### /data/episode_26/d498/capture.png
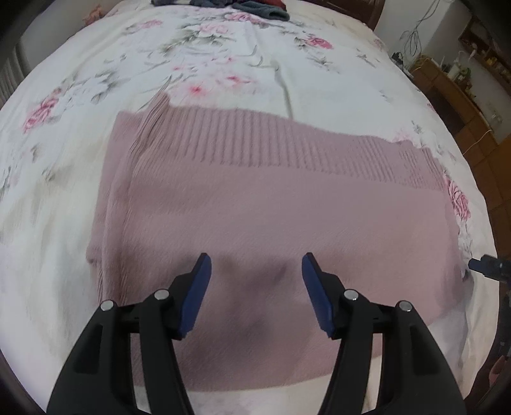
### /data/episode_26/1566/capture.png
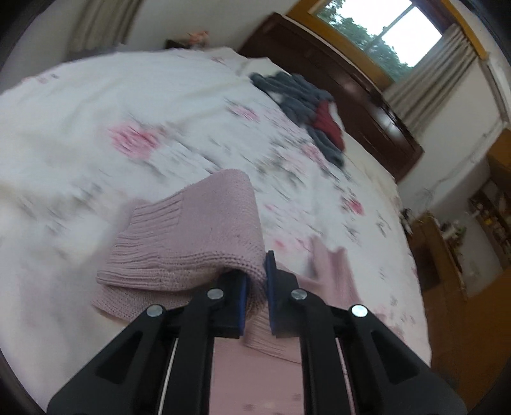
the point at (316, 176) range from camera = 0.618 m
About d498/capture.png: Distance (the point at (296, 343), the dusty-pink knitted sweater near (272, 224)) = 0.099 m
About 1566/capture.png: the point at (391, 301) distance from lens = 0.441 m
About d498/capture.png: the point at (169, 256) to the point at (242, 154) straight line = 0.112 m
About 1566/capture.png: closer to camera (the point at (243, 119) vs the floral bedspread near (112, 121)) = the floral bedspread near (112, 121)
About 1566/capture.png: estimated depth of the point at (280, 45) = 1.100 m
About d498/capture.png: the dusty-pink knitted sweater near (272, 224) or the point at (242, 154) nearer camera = the dusty-pink knitted sweater near (272, 224)
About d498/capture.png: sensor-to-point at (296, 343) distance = 0.122 m
